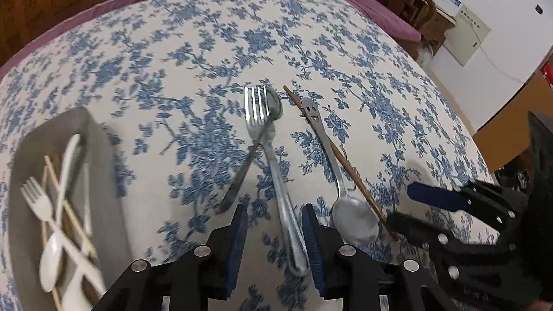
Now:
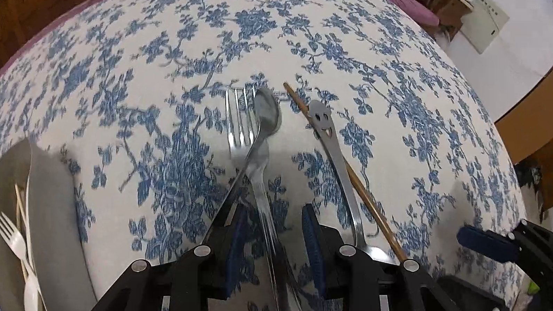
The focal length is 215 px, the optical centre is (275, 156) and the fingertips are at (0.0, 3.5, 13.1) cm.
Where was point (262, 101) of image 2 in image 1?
[270, 97]
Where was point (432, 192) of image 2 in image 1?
[399, 166]
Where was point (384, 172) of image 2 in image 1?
[358, 147]
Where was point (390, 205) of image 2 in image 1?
[363, 170]
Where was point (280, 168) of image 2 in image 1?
[283, 140]
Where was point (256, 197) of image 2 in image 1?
[268, 159]
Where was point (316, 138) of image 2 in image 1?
[307, 123]
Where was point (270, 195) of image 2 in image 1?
[276, 157]
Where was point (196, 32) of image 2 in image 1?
[214, 45]
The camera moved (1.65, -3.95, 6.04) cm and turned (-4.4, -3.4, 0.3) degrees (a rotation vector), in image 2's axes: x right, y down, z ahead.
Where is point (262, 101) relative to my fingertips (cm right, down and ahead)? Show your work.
In image 1: (270, 97)
Lens distortion: small
With the camera's turn undone = (270, 97) rotated by (4.4, 3.4, -0.3) degrees = (282, 79)
Parallax in y = 79 - 101 = -22 px
Pixels from centre = 79 - 156 = -77 px
Depth = (focal length * move down - pixels from centre * move ahead) / parallax = (215 * (-3.95) - (-77) * 6.04) / (-22) = (-849.25 - (-465.08)) / (-22) = -384.17 / (-22) = 17.5 cm
Right of the camera = (x - centre x) * depth / focal length = (262 - 275) * 17.5 / 215 = -1.1 cm
Down from the camera = (y - centre y) * depth / focal length = (101 - 156) * 17.5 / 215 = -4.5 cm
Offset = (right, down, depth) - fingertips = (-1.1, -4.5, 17.5) - (0.0, 3.5, 13.1) = (-1.1, -8.0, 4.4) cm
Between the fingers? no
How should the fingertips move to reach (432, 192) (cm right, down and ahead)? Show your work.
In image 1: (399, 166)
Lens distortion: too large to triangulate
Depth ~ 15.4 cm
Right of the camera ~ 14.3 cm
Down from the camera ~ 3.3 cm
Offset = (right, down, depth) - fingertips = (14.3, 3.3, 15.4) - (0.0, 3.5, 13.1) = (14.3, -0.2, 2.3) cm
Between the fingers? no
